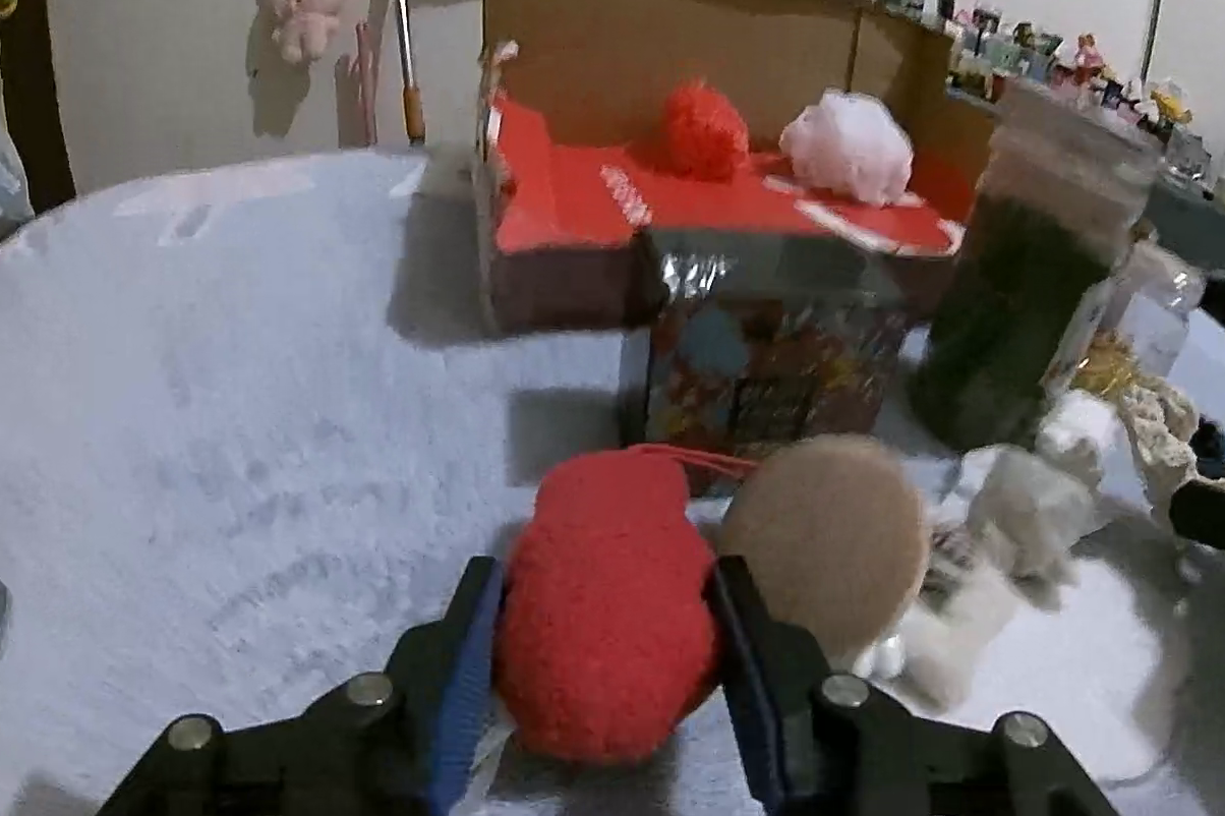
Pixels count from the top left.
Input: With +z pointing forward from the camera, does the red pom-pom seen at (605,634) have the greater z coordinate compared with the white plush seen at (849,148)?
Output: no
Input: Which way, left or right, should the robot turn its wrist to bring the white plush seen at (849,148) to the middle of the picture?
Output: right
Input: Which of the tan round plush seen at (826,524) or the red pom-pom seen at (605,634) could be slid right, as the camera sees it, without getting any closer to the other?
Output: the tan round plush
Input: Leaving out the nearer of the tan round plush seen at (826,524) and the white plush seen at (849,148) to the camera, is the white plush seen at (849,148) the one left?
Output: yes
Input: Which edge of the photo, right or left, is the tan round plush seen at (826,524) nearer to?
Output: right
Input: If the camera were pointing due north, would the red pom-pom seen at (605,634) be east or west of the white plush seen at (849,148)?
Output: west
